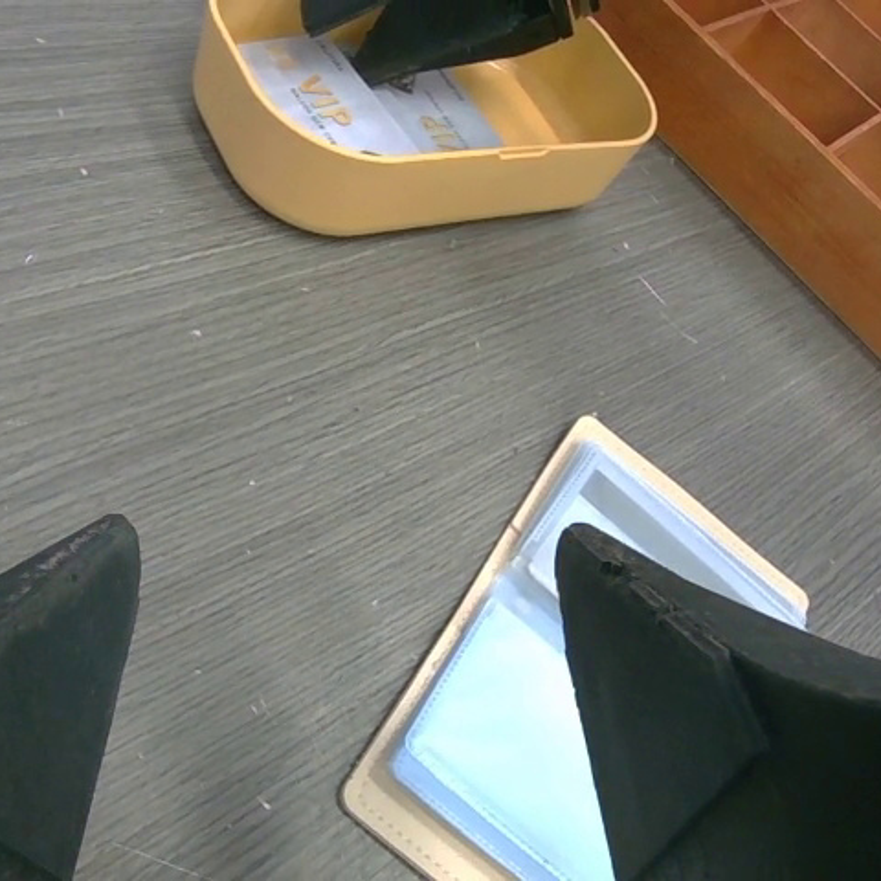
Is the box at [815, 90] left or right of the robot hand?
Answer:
right
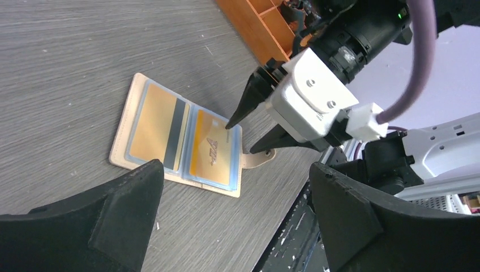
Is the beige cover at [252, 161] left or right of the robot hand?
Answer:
right
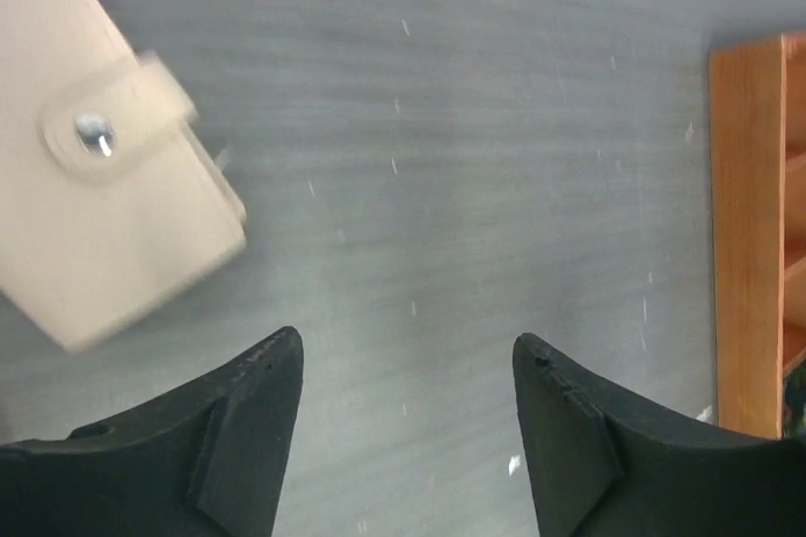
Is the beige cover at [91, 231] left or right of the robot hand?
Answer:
left
